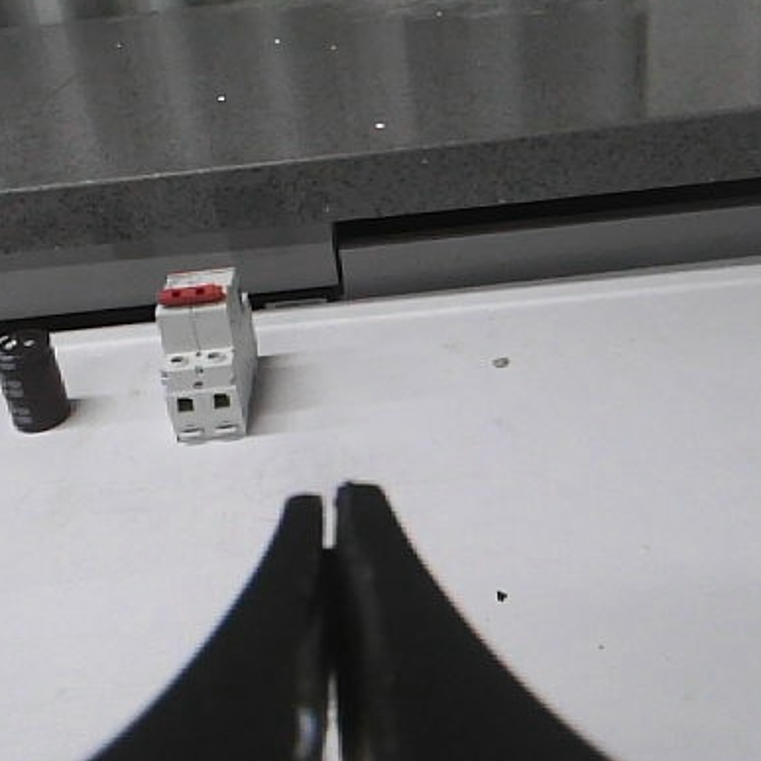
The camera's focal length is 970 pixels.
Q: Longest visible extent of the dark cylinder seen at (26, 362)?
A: 5.3 cm
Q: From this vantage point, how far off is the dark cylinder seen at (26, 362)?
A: 48.6 cm
